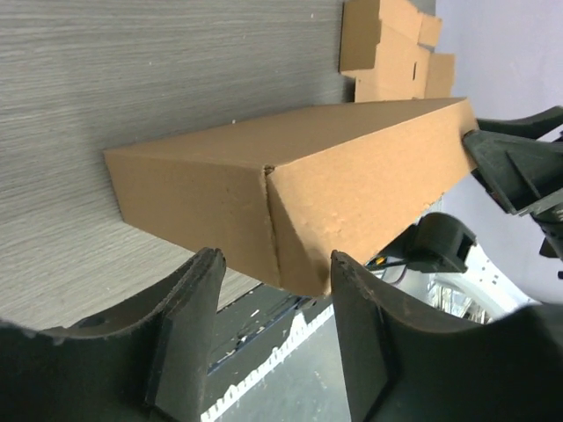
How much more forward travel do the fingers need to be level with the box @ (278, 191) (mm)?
18 mm

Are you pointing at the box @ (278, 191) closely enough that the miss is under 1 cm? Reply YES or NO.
NO

